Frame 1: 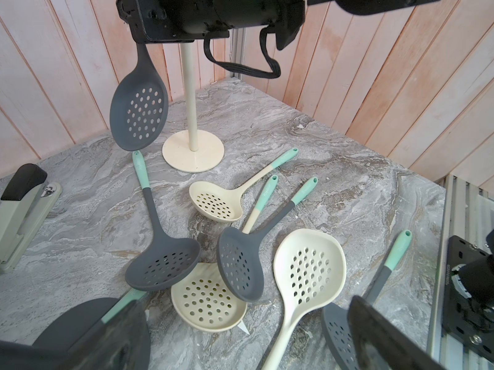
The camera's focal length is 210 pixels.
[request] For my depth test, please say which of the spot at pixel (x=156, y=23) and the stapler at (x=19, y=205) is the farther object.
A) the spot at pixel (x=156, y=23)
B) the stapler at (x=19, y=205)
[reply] B)
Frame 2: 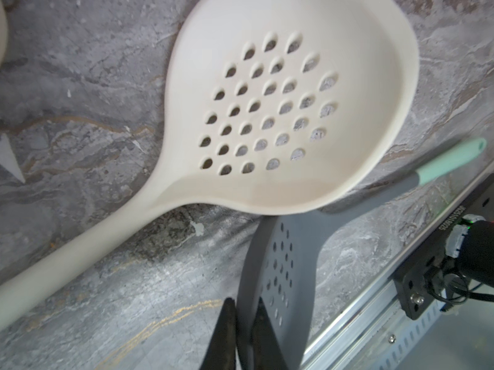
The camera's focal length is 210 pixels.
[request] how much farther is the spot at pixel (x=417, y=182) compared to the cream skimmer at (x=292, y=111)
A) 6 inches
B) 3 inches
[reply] B)
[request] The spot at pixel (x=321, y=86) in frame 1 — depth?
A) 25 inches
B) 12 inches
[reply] A)
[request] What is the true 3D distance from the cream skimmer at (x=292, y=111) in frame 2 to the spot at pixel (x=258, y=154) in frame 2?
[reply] 1 inch
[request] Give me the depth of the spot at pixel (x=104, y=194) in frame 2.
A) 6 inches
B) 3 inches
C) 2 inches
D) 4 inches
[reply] D)
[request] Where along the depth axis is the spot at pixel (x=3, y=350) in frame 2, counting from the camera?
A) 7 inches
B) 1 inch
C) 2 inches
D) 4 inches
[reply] D)
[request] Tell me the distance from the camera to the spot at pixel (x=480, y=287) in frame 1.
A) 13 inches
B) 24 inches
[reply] A)
